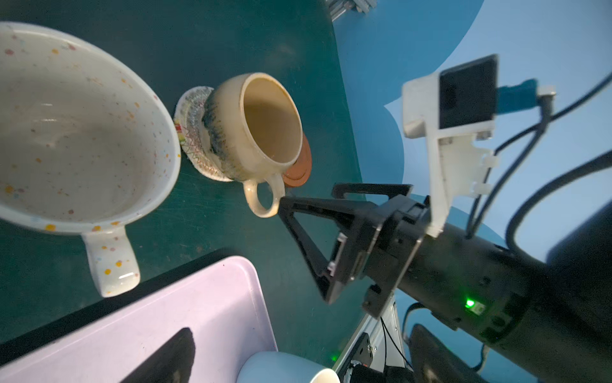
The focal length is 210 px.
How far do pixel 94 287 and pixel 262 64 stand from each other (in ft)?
1.077

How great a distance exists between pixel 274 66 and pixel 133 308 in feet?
1.172

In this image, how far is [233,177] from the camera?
22.7 centimetres

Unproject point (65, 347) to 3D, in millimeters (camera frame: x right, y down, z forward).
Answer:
(-173, 92, 155)

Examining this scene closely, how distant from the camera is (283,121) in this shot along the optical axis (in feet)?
0.814

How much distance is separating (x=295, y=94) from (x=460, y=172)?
0.331 m

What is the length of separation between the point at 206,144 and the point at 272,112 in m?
0.085

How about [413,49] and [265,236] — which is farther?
[413,49]

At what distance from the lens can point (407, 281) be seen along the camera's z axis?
0.140 metres

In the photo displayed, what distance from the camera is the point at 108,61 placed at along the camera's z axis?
4.54 inches

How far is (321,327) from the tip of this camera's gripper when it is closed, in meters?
0.322

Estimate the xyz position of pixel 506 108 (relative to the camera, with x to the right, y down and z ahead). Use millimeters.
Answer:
(107, -50, 112)

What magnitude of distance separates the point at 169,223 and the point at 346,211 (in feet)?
0.596

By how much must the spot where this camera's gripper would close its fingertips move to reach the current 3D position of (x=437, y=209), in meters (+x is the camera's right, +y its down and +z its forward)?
(0.082, -0.052, 0.034)

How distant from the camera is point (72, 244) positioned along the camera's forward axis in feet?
0.541

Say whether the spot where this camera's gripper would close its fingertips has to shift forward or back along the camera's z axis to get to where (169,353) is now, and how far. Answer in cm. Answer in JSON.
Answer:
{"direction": "back", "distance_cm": 1.8}

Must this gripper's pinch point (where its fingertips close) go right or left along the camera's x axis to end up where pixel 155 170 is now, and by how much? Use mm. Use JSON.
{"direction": "left", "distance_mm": 102}

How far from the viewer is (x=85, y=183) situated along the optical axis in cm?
16.9

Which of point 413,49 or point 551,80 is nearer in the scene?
point 551,80

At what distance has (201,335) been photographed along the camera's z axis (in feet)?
0.747

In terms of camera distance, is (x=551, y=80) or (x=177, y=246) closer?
(x=177, y=246)

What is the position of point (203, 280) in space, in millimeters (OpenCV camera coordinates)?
(-107, 70, 234)

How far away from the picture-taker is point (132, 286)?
0.403ft

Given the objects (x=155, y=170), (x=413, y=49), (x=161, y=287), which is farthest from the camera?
(x=413, y=49)

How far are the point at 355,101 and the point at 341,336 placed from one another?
1.695 feet

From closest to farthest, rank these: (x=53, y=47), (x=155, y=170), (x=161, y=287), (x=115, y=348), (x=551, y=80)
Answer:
(x=53, y=47) < (x=155, y=170) < (x=115, y=348) < (x=161, y=287) < (x=551, y=80)

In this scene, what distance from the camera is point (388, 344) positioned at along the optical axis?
0.585m
